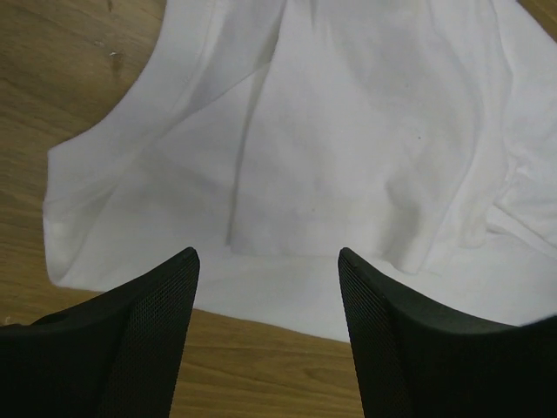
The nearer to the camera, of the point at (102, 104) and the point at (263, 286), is the point at (102, 104).
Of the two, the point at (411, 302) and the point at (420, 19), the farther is the point at (420, 19).
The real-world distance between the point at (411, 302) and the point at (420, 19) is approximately eighteen centimetres.
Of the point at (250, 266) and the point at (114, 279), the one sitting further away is the point at (250, 266).
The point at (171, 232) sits twenty centimetres from the camera.
